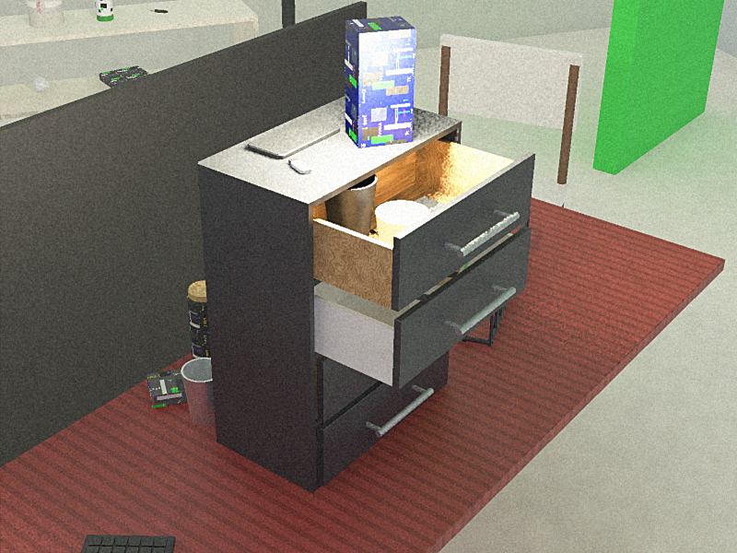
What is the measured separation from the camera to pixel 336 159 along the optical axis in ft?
5.19

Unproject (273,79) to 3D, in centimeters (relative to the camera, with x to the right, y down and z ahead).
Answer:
(-22.1, -45.6, 253.8)

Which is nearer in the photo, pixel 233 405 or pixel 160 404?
pixel 233 405

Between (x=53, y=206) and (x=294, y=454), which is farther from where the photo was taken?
(x=53, y=206)

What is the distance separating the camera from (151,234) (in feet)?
7.81

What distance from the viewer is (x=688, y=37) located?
4529mm

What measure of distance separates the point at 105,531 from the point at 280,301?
43.7 centimetres

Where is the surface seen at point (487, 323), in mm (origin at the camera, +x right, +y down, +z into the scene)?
(234, 93, 2143)

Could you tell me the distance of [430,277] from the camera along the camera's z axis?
149.8 centimetres

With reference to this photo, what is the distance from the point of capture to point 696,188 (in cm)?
428.4

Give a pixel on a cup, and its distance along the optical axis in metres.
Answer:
[199,390], 1.803 metres

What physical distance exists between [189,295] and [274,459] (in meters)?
0.38

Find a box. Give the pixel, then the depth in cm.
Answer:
(166, 388), 189.8 cm

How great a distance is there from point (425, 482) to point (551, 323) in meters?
0.54

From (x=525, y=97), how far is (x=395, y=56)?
1.65 m

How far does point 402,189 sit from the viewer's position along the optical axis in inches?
69.69

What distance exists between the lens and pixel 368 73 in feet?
5.13

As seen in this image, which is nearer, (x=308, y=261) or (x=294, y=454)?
(x=308, y=261)

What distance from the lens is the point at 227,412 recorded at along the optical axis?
1.76 metres
